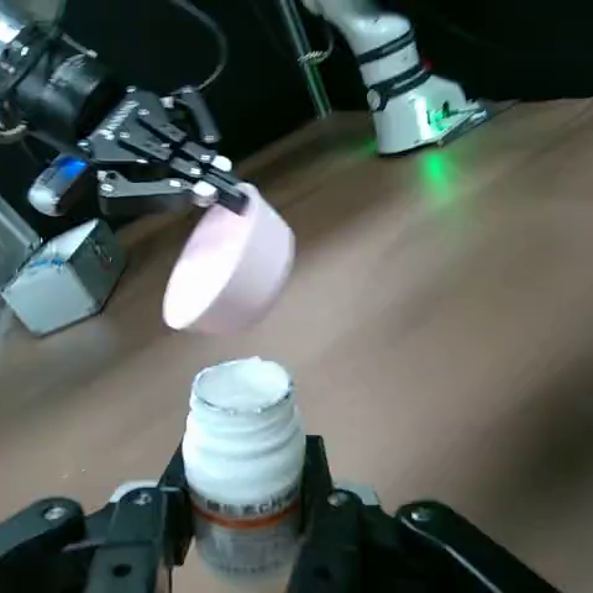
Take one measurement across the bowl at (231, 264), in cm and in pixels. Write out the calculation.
True span ≈ 10.2 cm
Opposite edges: (200, 331), (266, 200)
Span in pixels = sqrt((266 - 200)^2 + (331 - 200)^2) = 147 px
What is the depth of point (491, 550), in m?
0.090
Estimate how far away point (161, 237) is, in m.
1.195
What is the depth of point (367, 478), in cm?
38.9
